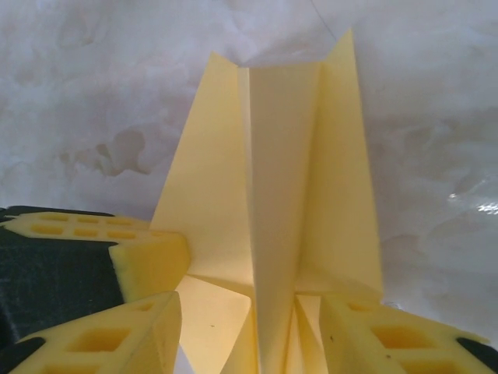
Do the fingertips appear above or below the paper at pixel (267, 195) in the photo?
below
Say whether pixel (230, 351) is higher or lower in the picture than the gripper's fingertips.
lower
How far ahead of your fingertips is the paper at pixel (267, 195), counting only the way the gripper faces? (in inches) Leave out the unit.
1.6
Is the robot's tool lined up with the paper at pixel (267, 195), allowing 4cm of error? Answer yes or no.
yes
